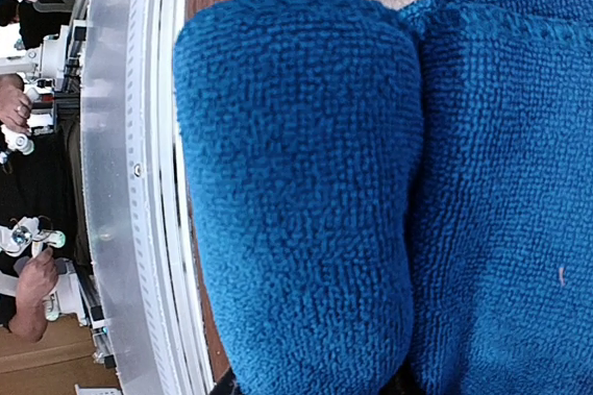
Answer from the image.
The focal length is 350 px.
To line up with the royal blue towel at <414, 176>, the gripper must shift right.
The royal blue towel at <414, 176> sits 0.063 m from the camera.
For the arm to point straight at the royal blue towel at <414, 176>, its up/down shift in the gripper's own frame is 0.063 m up.
